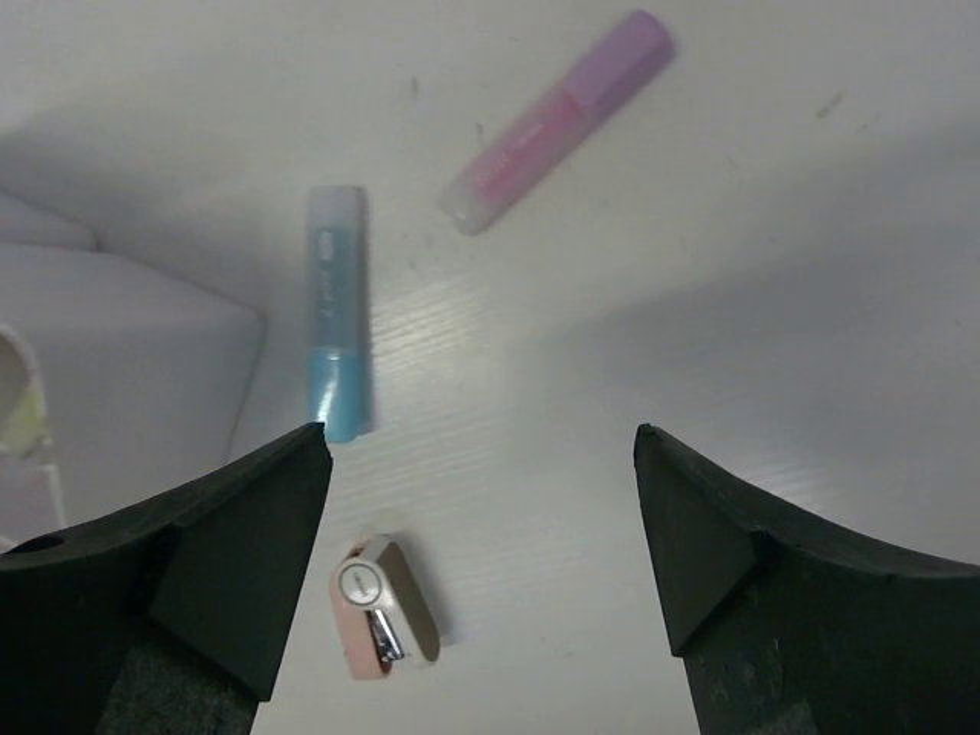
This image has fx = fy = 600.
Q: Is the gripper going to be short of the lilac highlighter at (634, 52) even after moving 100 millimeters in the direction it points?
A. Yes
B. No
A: A
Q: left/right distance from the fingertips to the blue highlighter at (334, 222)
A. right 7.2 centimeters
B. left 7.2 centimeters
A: B
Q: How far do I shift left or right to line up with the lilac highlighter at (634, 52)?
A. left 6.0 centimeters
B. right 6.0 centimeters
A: B
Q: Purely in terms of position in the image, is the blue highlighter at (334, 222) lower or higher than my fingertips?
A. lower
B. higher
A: B
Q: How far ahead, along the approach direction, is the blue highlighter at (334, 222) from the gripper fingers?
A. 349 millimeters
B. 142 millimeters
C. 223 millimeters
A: B
